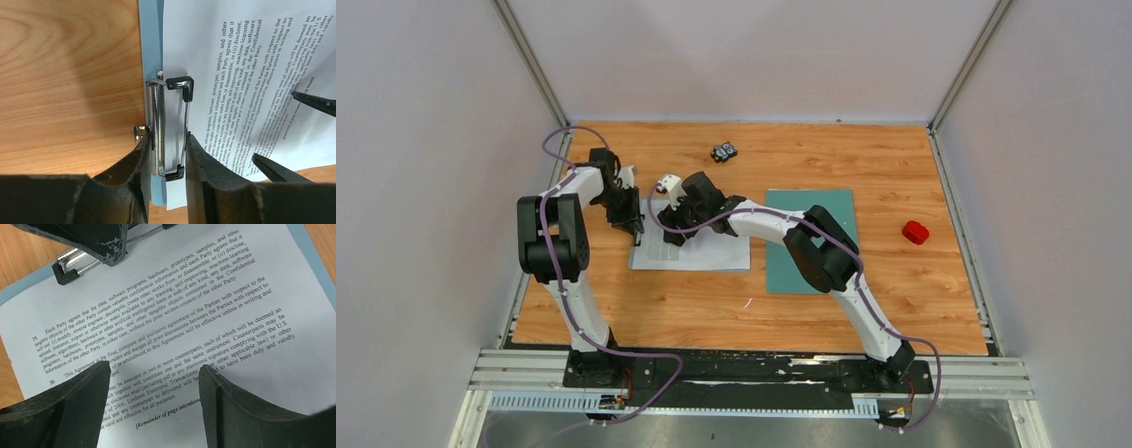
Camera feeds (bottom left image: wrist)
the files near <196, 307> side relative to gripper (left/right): Right.
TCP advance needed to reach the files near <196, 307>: 3 centimetres.
